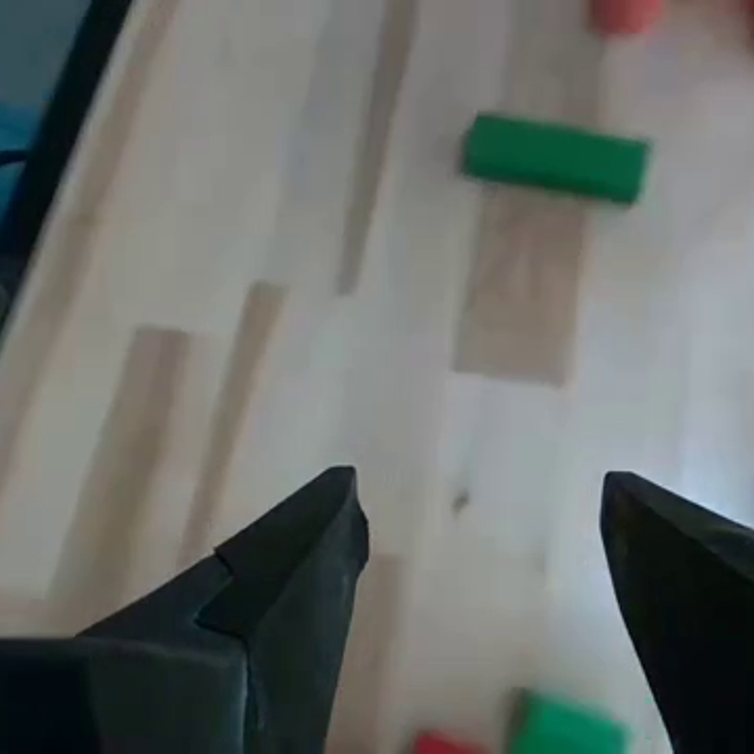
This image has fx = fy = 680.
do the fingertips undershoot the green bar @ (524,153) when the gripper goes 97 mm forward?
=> Yes
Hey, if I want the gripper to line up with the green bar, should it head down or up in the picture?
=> Up
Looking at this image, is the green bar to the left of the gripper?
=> No
